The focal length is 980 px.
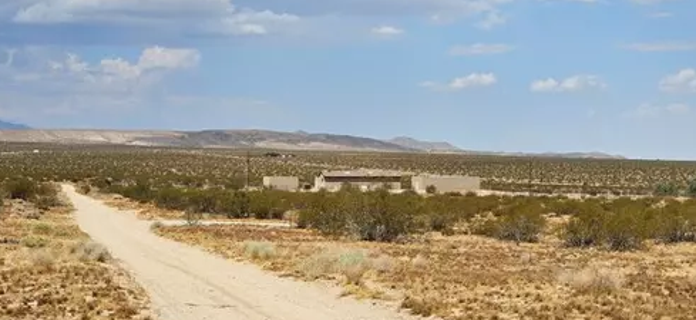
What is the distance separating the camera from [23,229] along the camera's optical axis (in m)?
46.4

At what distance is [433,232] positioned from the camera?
52.3 m

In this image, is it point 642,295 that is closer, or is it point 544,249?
point 642,295

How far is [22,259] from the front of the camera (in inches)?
1253

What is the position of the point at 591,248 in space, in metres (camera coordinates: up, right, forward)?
(-3.82, 10.53, 42.52)

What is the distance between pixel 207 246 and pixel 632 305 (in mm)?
22424

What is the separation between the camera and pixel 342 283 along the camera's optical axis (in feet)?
90.0

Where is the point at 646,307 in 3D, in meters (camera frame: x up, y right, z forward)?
(-3.23, 6.51, 21.40)

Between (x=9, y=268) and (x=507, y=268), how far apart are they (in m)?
15.7

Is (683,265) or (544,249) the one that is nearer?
(683,265)

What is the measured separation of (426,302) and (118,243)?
73.7 feet

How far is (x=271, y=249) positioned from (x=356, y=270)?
8.03 meters

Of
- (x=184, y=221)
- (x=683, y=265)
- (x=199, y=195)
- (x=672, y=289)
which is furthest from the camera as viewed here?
(x=199, y=195)

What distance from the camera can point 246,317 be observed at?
71.2 feet

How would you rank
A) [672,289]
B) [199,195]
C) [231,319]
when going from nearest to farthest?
[231,319]
[672,289]
[199,195]

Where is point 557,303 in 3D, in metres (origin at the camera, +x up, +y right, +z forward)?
(-3.24, 4.71, 22.10)

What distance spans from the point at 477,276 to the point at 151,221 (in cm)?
3502

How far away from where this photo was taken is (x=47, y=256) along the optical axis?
101 feet

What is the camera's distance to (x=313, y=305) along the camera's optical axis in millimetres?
23758

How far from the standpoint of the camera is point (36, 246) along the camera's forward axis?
36161mm

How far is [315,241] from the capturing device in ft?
145

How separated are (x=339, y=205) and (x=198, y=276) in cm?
2047

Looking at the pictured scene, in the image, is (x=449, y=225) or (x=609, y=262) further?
(x=449, y=225)
